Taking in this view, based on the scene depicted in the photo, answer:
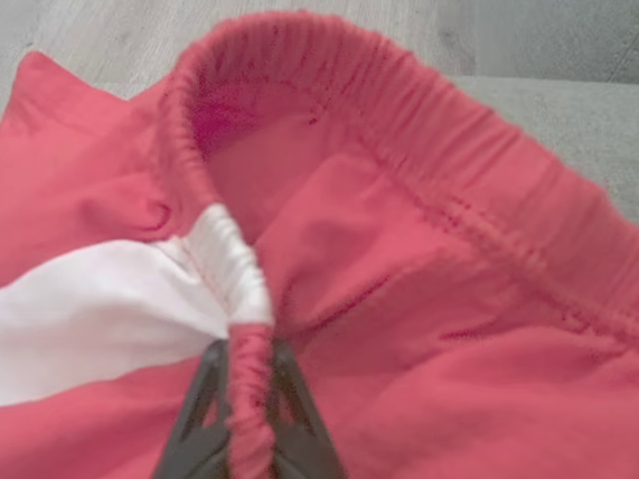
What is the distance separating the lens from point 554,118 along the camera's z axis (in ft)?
0.715

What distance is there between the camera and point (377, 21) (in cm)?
87.9

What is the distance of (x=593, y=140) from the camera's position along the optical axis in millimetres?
204

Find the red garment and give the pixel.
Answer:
(538, 420)

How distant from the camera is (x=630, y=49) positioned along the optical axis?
14.11 inches

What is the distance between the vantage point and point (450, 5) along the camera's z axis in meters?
0.898

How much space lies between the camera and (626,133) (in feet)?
0.677

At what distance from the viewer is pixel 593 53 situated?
1.230 ft

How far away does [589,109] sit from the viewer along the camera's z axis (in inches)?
8.78
